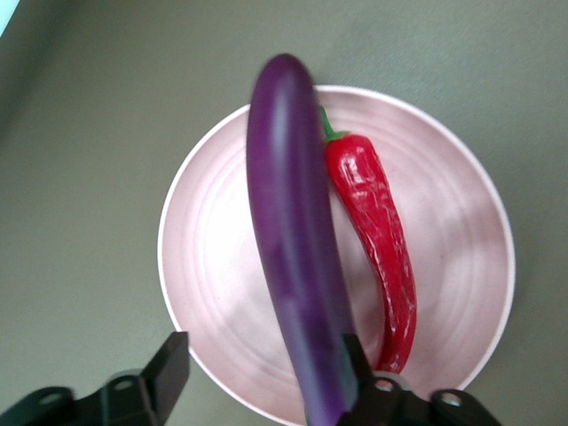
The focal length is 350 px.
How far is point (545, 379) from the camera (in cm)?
19.4
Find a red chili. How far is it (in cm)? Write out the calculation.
Location: (356, 172)
Edge pixels: (349, 134), (403, 366)
Size in the image = √((403 - 349)² + (366 - 134)²) = 238 px
True size ≈ 13.4 cm
Depth = focal length · true size / size in the image = 350 · 13.4 / 238 = 19.7 cm
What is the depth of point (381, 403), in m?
0.101
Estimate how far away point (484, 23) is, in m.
0.178
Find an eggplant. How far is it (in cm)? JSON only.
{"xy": [287, 175], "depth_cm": 15.1}
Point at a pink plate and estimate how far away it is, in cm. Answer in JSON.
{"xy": [446, 197], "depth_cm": 18.3}
